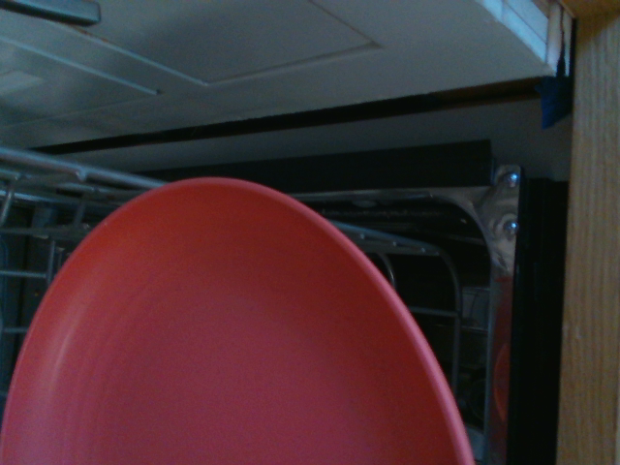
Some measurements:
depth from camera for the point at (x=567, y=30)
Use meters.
0.272 m
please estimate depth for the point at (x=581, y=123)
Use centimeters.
26.9 cm
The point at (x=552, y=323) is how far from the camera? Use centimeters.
32.1 cm
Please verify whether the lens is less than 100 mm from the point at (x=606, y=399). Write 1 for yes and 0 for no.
0
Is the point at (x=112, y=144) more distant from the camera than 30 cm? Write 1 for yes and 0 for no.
1
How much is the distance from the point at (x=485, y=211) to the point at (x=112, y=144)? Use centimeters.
39.2 cm
